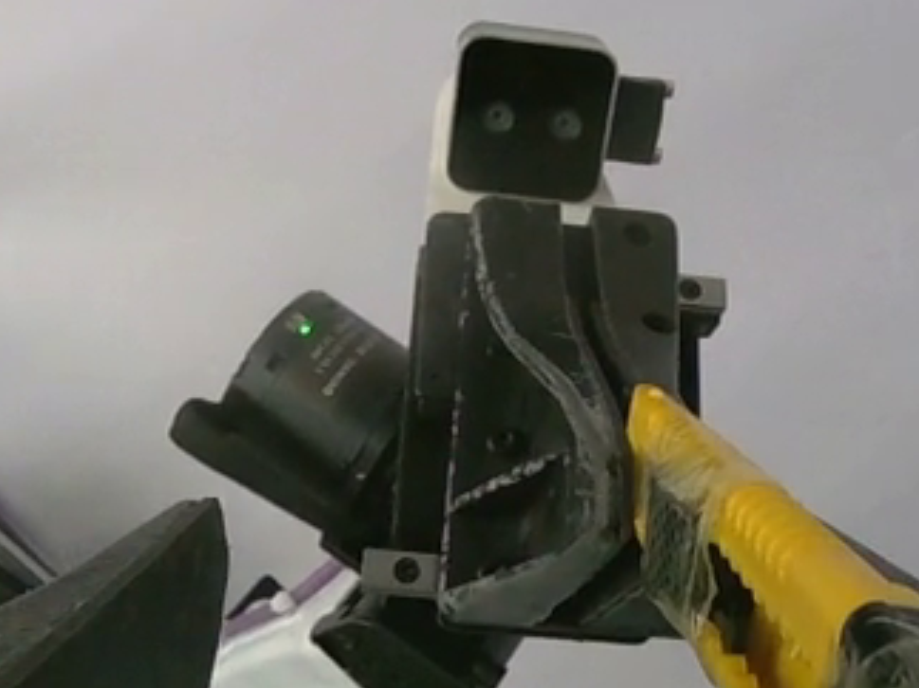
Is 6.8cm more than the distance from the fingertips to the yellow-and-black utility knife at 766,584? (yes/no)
Yes

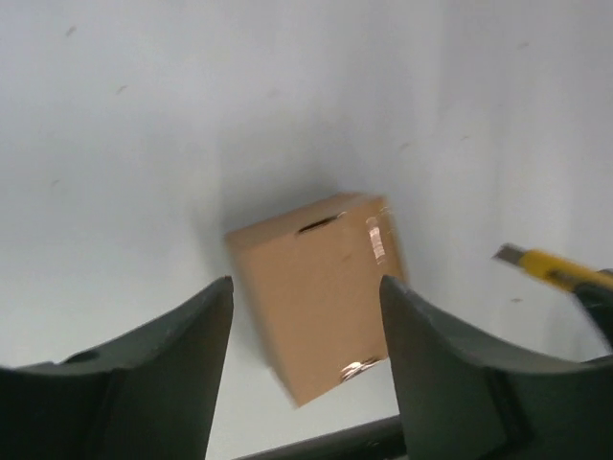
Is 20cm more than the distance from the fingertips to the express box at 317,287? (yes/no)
Yes

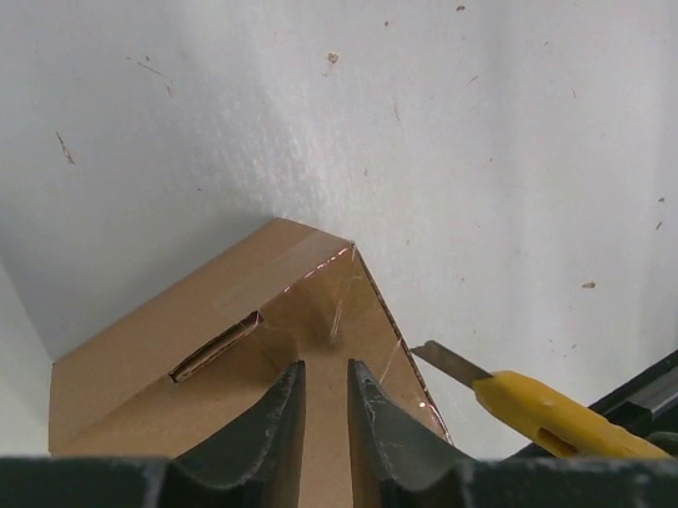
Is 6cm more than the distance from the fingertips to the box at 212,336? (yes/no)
Yes

